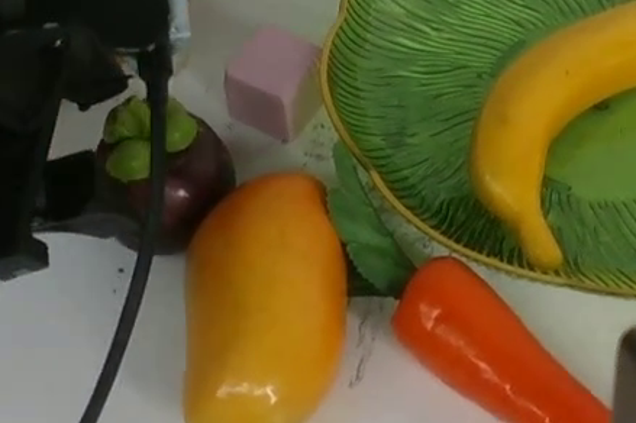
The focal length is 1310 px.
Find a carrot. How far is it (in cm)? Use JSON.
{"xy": [458, 325], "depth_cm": 50.3}
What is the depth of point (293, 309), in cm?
50.0
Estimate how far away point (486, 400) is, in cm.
49.9
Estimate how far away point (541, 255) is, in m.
0.526
